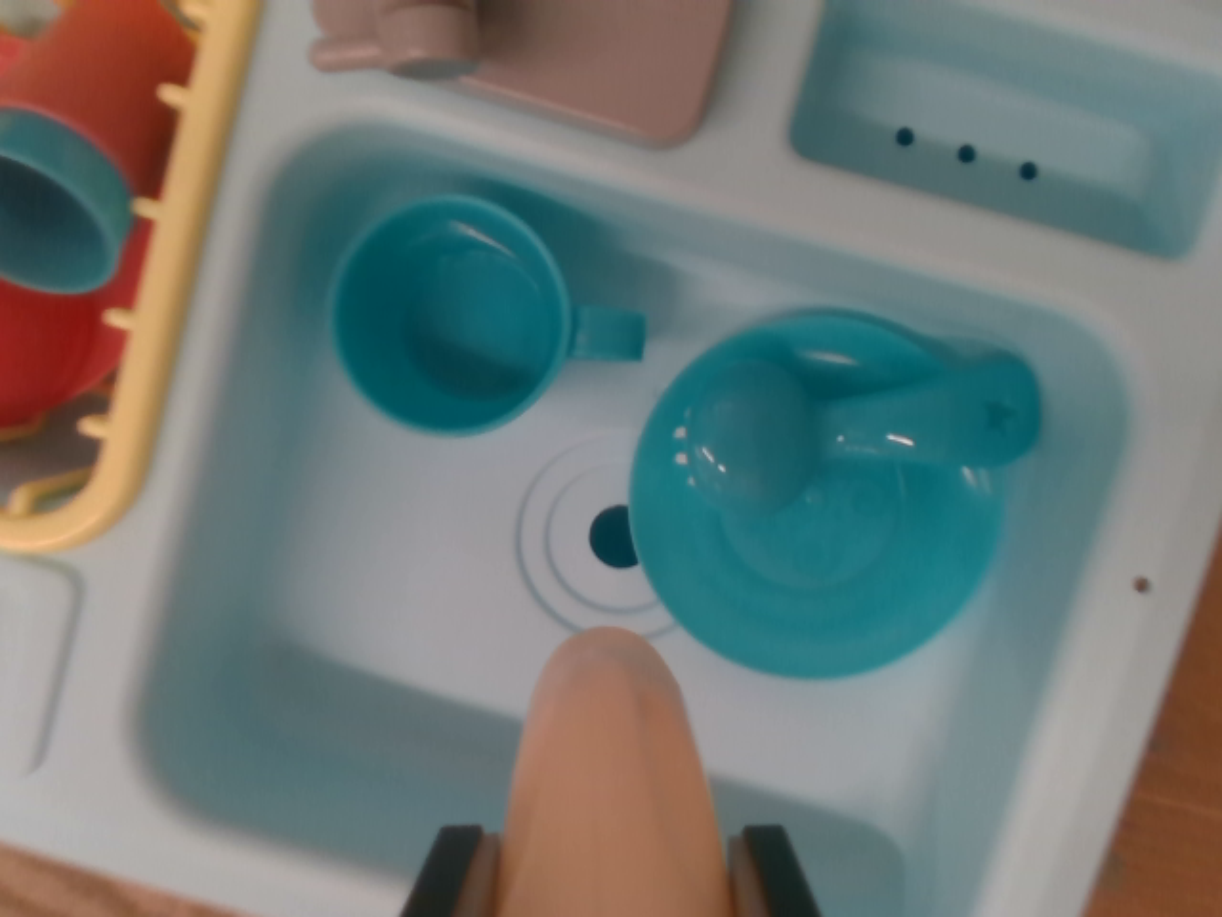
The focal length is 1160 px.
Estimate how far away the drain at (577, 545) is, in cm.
33.1
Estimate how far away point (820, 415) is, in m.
0.299
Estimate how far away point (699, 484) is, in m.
0.297
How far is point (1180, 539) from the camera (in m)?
0.262
